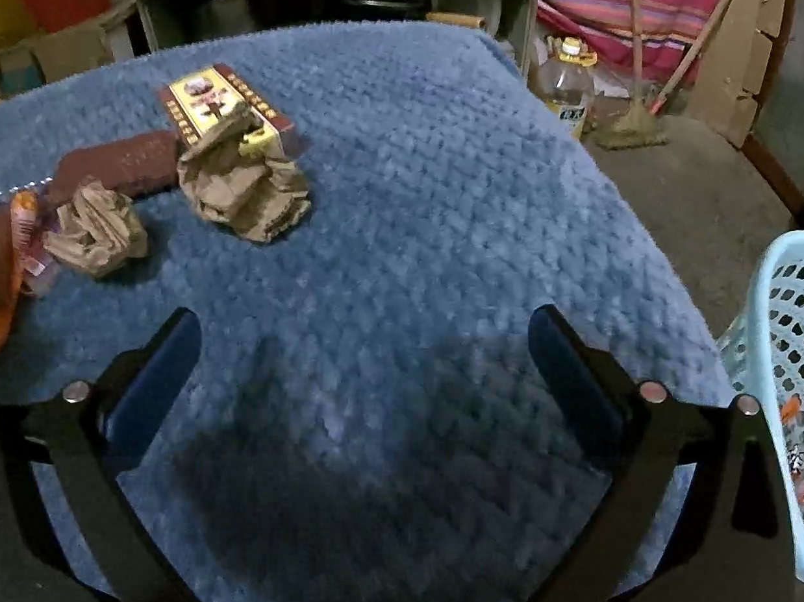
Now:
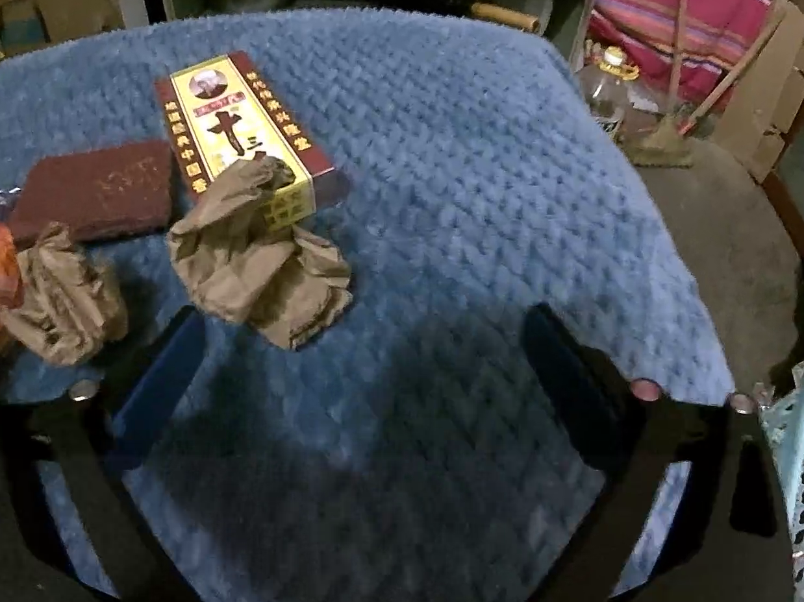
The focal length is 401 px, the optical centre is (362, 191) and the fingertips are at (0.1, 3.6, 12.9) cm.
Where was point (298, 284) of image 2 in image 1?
[270, 198]
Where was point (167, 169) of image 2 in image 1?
[172, 145]
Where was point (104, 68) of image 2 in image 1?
[111, 89]
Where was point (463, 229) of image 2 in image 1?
[395, 157]
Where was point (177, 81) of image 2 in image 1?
[174, 88]
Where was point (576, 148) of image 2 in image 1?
[492, 98]
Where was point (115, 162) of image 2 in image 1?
[131, 145]
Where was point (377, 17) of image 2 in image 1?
[331, 28]
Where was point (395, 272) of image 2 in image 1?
[344, 190]
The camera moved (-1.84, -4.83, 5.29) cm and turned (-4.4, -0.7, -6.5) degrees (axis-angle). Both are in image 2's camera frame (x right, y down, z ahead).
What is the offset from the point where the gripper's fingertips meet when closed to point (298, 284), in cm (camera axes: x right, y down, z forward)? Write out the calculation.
Same point in image 1: (270, 198)
Lens distortion: small
With the camera's turn undone = (270, 198) rotated by (4.4, 0.7, 6.5) degrees = (276, 157)
Disparity in y = 157 − 284 = -127 px
Pixels from centre = 157 − 191 = -34 px
Depth = (focal length × move down − pixels from centre × move ahead) ÷ disparity = (401 × (-4.83) − (-34) × 5.29) ÷ (-127) = (-1936.83 − (-179.86)) ÷ (-127) = -1756.97 ÷ (-127) = 13.8 cm
Right of the camera = (x − centre x) × depth ÷ focal length = (298 − 362) × 13.8 ÷ 401 = -2.2 cm
Down from the camera = (y − centre y) × depth ÷ focal length = (284 − 191) × 13.8 ÷ 401 = 3.2 cm
From the fingertips = (right, down, depth) − fingertips = (-2.2, 3.2, 13.8) − (0.1, 3.6, 12.9) = (-2.3, -0.4, 0.9) cm
Is that point where the fingertips would close? maybe
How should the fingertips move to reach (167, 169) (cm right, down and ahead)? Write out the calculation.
Same point in image 1: (172, 145)
Lens distortion: too large to triangulate
Estimated depth ≈ 17.2 cm
Right of the camera ≈ -9.1 cm
Down from the camera ≈ -1.0 cm
From the fingertips = (right, down, depth) − fingertips = (-9.1, -1.0, 17.2) − (0.1, 3.6, 12.9) = (-9.2, -4.6, 4.3) cm
Is that point where the fingertips would close? no
